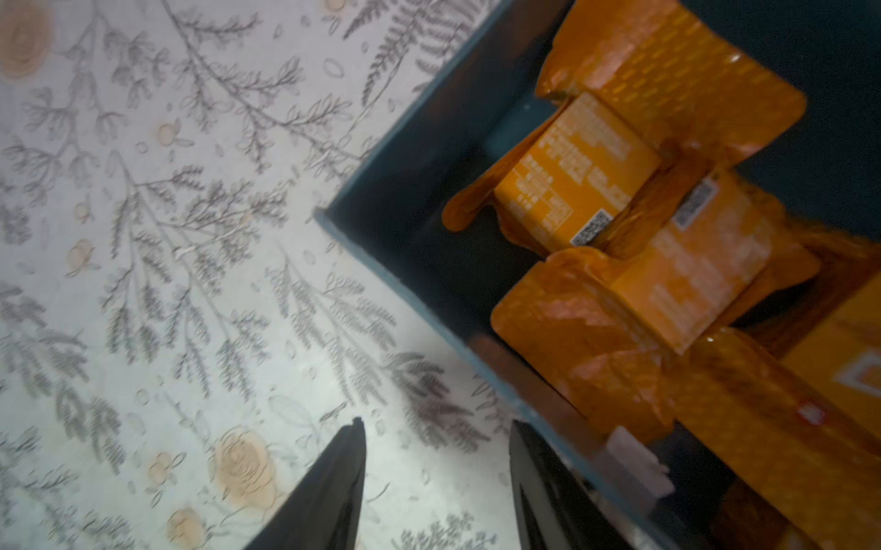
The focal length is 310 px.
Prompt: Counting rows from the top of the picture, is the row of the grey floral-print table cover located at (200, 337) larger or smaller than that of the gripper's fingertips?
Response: smaller

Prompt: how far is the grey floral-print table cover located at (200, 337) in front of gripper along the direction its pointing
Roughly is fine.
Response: 2 inches

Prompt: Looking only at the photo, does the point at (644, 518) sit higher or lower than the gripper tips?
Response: lower

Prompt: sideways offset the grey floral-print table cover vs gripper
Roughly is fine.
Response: left by 4 inches

